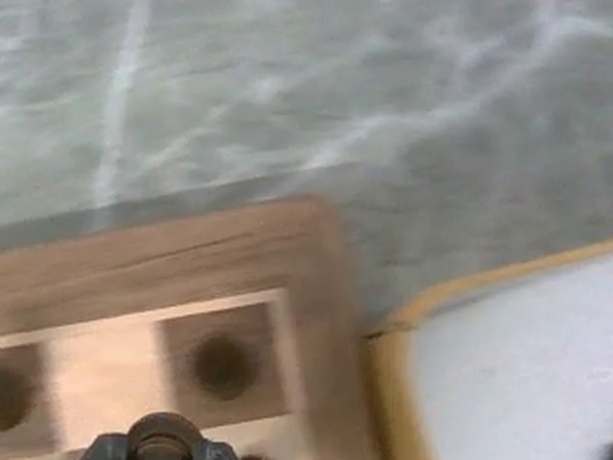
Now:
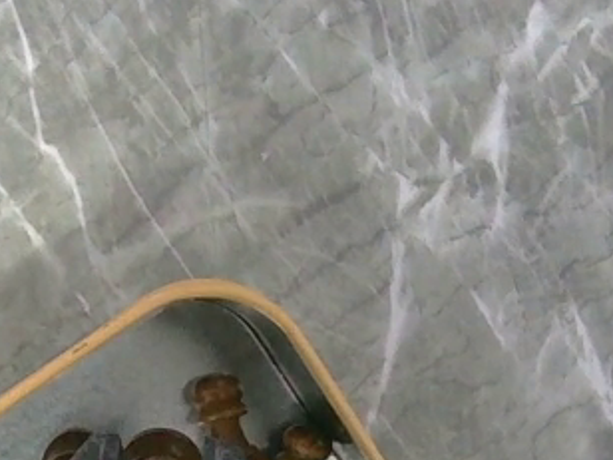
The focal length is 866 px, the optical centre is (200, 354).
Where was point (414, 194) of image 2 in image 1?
out of view
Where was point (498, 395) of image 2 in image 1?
out of view
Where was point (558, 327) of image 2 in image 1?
out of view
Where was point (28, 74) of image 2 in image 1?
out of view
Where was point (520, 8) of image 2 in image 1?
out of view
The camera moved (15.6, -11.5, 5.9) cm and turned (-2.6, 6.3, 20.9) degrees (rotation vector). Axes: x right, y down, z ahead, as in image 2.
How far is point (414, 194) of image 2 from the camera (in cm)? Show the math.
Same point in image 1: out of view, so can't triangulate
Depth ~ 21.1 cm
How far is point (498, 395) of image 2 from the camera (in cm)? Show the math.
Same point in image 1: out of view, so can't triangulate
Depth ~ 21.3 cm
